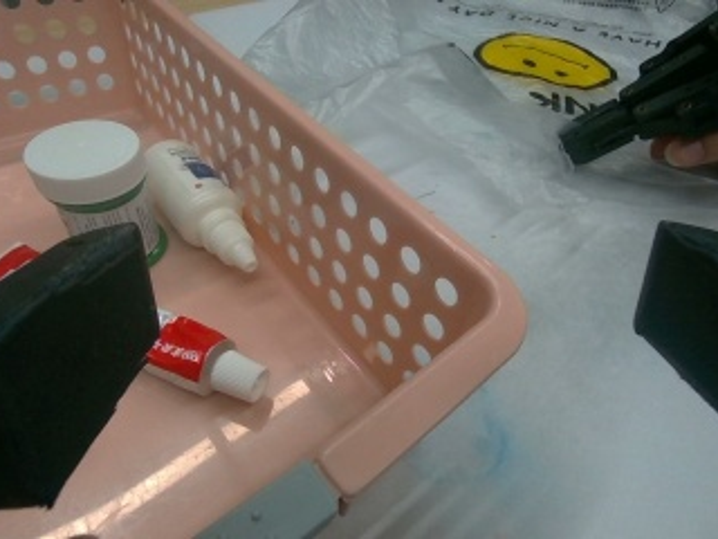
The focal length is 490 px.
(1) In this picture, how far from the camera is the spot at pixel 371,277, in meters?
Solution: 0.165 metres
(2) Camera-to-spot at pixel 86,151 range, in meters?
Solution: 0.186 metres
(3) how far away is the spot at pixel 16,391 from the camera in this shot
Answer in meters.
Solution: 0.056 metres
(4) Give me the depth of the spot at pixel 241,162. Answer in meters.
Solution: 0.213 metres
(5) Which is closer to the camera if you compare the spot at pixel 427,236 and the spot at pixel 142,277?
Solution: The spot at pixel 142,277
(6) From the camera, how far is the spot at pixel 389,425, in meters?
Solution: 0.095 metres
(7) I'd like to know the distance between the spot at pixel 371,277 and the spot at pixel 142,277. Answer in meters.
Solution: 0.094 metres
(8) How far is the spot at pixel 241,162 located from the spot at pixel 427,236, in meters?
Solution: 0.112 metres
